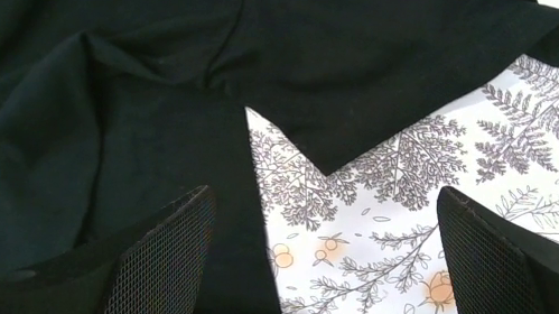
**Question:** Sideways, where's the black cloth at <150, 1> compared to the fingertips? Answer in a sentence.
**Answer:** It comes to 9.8 cm to the left.

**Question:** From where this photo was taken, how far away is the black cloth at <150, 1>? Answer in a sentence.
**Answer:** It's 24.3 cm away.

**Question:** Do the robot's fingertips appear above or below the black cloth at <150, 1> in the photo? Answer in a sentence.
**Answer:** The robot's fingertips appear below the black cloth at <150, 1> in the photo.

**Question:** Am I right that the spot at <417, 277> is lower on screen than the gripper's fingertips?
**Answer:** Yes.

